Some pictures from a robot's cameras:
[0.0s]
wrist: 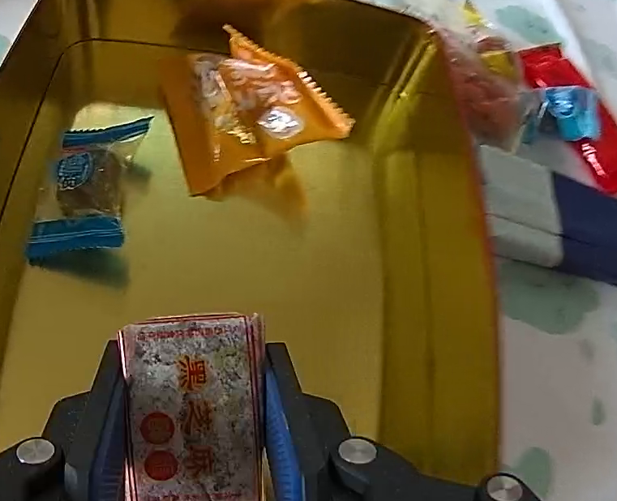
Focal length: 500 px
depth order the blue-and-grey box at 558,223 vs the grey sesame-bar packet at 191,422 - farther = blue-and-grey box
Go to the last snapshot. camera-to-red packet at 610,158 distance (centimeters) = 27.0
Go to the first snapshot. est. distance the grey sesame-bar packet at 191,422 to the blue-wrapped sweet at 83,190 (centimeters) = 9.7
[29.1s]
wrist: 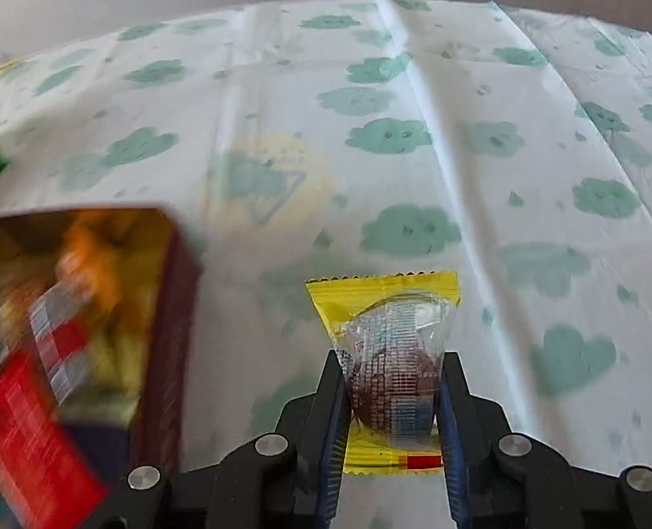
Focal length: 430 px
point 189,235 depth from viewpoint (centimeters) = 27.9
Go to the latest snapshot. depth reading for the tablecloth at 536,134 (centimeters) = 32.6
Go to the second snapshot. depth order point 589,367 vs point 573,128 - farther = point 573,128
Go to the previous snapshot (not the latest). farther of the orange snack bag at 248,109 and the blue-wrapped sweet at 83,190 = orange snack bag
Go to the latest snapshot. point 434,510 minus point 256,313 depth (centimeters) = -6.3
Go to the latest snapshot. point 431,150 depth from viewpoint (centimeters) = 31.2
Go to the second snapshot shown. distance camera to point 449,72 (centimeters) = 36.8
